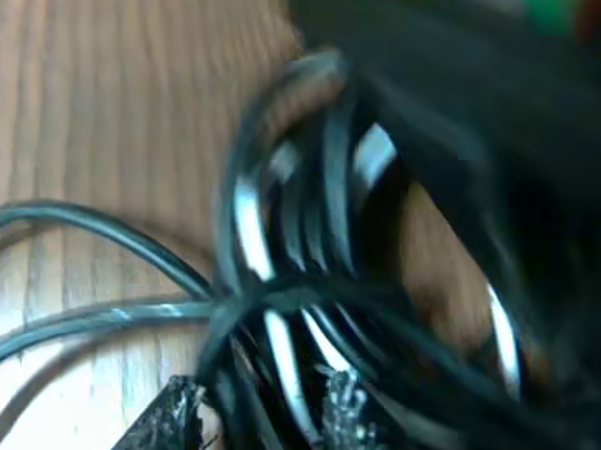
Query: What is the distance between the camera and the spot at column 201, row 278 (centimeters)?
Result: 11.9cm
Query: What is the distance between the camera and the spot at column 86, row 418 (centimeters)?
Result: 10.8cm
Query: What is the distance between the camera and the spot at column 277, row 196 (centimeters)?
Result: 12.3cm
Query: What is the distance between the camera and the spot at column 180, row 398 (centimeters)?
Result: 8.8cm
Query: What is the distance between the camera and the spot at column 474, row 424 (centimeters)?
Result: 10.4cm
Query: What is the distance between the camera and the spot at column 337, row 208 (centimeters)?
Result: 11.9cm
